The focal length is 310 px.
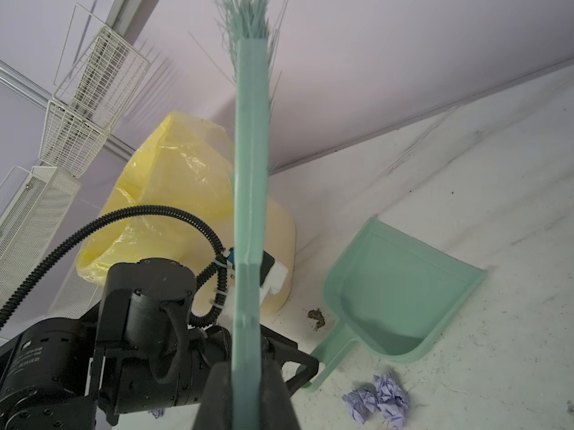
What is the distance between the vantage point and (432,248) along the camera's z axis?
1.218ft

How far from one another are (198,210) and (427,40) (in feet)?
1.126

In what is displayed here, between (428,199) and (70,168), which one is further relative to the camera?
(70,168)

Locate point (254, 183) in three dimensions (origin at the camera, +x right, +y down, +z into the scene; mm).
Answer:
(-10, -9, 90)

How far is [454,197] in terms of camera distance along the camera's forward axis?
1.254 feet

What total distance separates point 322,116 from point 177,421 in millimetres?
558

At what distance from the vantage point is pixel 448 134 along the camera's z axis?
0.424 m

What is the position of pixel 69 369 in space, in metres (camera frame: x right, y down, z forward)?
(-0.153, 0.102, 0.199)

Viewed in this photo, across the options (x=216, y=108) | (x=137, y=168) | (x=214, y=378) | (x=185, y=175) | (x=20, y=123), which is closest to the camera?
(x=214, y=378)

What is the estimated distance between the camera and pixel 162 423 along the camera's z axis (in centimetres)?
54.7

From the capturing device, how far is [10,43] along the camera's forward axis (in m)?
0.549

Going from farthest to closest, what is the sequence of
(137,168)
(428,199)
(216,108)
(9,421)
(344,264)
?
(216,108) > (137,168) > (344,264) > (428,199) > (9,421)

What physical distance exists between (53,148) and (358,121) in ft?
1.915

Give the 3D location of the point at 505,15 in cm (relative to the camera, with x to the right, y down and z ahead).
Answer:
(23.2, -20.4, 36.4)

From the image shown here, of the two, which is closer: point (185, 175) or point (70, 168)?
point (185, 175)

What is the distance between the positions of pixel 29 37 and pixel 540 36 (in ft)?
2.651

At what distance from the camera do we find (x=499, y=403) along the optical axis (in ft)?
0.916

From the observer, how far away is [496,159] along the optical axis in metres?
0.371

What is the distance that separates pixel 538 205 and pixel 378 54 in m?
0.246

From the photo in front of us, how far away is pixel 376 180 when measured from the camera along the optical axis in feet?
1.540

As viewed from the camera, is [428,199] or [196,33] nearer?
[428,199]

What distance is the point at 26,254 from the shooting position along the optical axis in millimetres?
538

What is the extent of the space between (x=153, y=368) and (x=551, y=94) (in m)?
0.460
